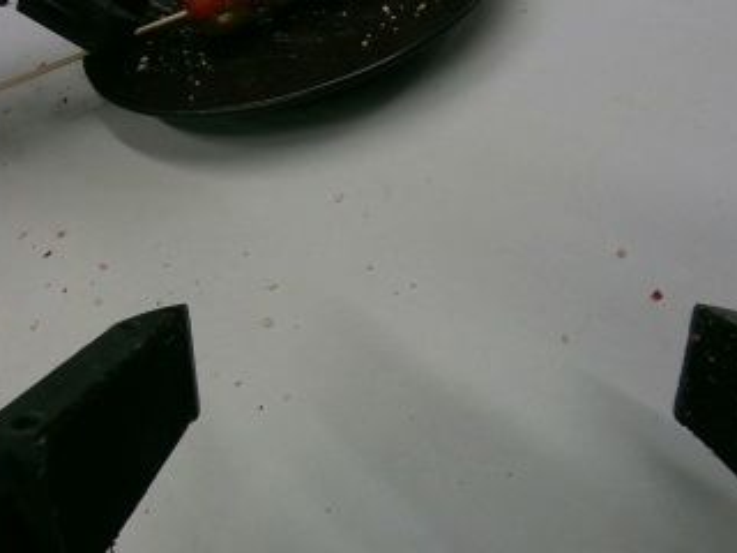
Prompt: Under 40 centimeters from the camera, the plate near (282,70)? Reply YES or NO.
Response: YES.

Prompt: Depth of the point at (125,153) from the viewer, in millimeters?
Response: 225 millimeters.

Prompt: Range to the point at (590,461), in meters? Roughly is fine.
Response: 0.11 meters.

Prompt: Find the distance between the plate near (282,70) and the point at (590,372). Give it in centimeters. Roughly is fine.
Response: 17 centimeters.

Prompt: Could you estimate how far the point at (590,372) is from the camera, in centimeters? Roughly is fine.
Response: 12 centimeters.

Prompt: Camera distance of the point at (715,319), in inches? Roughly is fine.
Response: 3 inches.

